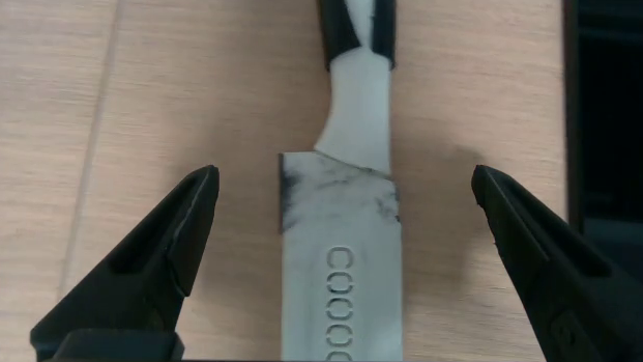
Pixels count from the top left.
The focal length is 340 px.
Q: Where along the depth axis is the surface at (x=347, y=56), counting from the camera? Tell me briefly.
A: It's roughly 14.0 cm from the lens.
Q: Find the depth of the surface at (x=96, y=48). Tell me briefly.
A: That's 15.4 cm.
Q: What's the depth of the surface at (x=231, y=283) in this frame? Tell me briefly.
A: Roughly 14.2 cm from the viewpoint.
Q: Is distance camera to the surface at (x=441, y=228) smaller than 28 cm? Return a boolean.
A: True
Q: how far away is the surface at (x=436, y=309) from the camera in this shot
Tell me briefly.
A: I'd say 14.2 cm.
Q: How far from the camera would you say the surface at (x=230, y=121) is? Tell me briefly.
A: Around 15.1 cm.
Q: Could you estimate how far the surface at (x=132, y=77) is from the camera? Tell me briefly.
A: Its depth is about 15.3 cm.
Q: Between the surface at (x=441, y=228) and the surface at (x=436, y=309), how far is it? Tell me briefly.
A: About 3.4 cm, straight-line.
